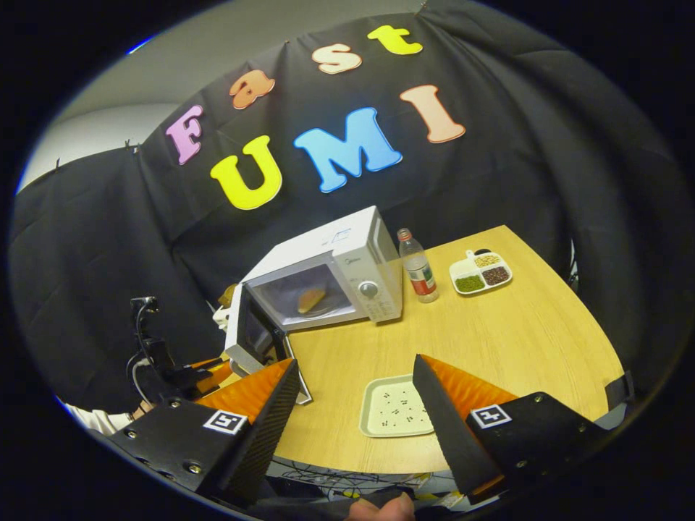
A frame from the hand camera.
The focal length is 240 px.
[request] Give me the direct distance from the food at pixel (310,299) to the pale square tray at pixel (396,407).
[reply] approx. 478 mm
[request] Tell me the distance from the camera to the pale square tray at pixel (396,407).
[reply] approx. 336 mm
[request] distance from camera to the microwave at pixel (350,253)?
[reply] approx. 482 mm
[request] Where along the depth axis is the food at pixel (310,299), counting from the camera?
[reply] approx. 736 mm
